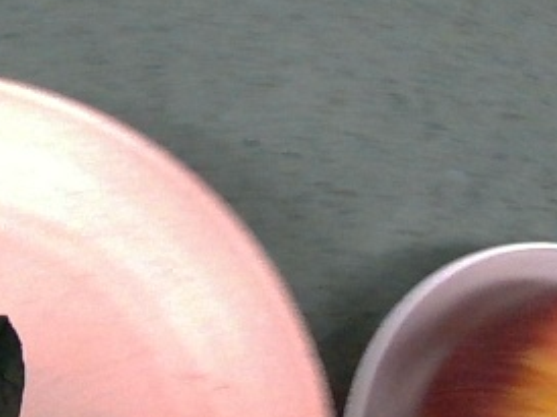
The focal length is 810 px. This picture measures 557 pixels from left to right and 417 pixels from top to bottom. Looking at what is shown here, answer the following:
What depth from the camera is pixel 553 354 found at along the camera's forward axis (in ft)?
0.604

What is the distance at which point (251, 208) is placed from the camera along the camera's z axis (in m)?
0.259

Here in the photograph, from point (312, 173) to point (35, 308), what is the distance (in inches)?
3.84

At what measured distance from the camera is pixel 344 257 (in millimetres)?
260

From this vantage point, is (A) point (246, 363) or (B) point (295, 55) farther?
(B) point (295, 55)

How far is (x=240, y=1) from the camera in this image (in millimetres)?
290

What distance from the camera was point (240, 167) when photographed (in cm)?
26.4

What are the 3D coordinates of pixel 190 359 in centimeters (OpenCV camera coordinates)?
(-2.4, 4.2, 22.5)

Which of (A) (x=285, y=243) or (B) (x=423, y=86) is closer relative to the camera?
(A) (x=285, y=243)

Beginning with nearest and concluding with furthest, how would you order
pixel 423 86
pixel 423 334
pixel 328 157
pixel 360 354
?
pixel 423 334 → pixel 360 354 → pixel 328 157 → pixel 423 86

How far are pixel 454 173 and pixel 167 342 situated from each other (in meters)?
0.117

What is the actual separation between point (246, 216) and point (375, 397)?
0.252 ft

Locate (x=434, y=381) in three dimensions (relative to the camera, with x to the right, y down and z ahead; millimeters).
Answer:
(41, 45, 212)

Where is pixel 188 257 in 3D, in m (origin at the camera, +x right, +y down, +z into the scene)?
(-0.025, 0.014, 0.227)

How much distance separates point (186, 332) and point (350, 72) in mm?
115

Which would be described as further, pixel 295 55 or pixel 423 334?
pixel 295 55

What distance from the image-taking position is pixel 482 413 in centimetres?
18.6

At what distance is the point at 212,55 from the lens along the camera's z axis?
0.914 feet

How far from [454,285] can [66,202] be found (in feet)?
0.362

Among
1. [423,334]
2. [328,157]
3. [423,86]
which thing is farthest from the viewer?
[423,86]

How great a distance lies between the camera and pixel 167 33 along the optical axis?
278mm

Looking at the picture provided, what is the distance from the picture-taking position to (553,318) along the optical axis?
0.628 feet
